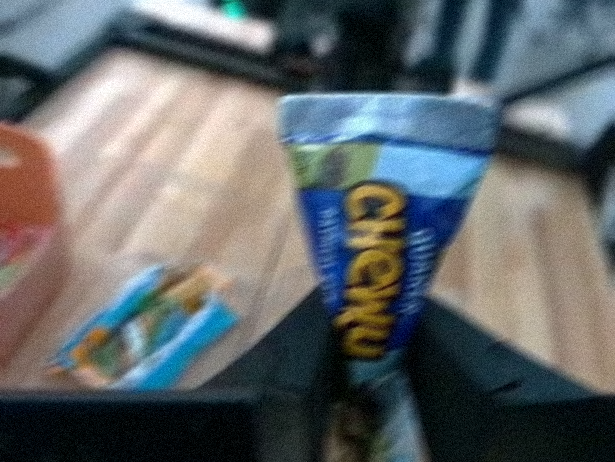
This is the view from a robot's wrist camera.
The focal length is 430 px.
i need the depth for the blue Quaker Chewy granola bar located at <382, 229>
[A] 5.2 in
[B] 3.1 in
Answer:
B
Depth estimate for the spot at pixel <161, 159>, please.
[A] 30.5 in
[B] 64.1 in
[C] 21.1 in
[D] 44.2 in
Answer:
C
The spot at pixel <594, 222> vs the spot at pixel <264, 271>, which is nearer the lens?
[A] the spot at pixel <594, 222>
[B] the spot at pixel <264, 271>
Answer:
B
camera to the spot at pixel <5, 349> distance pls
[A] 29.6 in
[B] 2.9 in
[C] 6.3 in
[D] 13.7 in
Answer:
D
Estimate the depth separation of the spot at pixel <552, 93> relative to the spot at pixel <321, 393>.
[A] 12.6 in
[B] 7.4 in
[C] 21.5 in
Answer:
C
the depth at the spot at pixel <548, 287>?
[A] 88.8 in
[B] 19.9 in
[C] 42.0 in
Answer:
B
